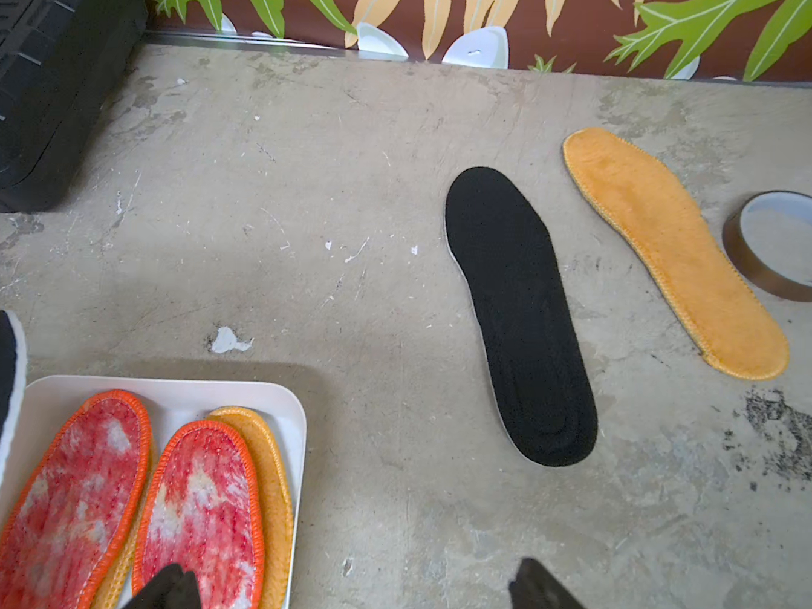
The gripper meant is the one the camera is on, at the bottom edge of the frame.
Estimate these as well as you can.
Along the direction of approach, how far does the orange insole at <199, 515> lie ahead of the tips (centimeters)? approximately 11.2 cm
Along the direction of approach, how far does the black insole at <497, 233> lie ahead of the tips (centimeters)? approximately 27.2 cm
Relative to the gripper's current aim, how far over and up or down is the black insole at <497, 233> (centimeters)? right 11.8 cm, up 2.1 cm
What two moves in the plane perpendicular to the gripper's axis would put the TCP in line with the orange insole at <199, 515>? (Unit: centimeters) left 8.9 cm, down 10.0 cm
